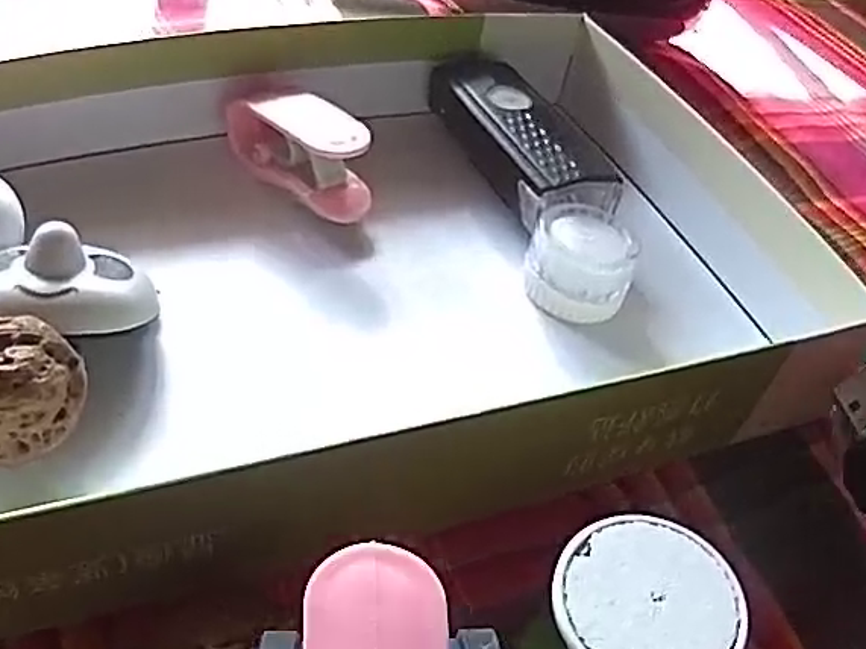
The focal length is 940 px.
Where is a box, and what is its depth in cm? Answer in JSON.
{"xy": [326, 381], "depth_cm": 20.7}
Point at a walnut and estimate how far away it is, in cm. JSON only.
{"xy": [6, 395], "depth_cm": 15.9}
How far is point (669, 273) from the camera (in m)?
0.249
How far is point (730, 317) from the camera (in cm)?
24.0
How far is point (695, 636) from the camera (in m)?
0.141
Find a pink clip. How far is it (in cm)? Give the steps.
Pixel: (293, 141)
Endpoints: (279, 188), (331, 104)
Size in the image = sqrt((331 - 279)**2 + (188 - 104)**2) = 99 px
Physical size ~ 2.6 cm
Depth = focal length * physical size / size in the image = 940 * 2.6 / 99 = 24.7 cm
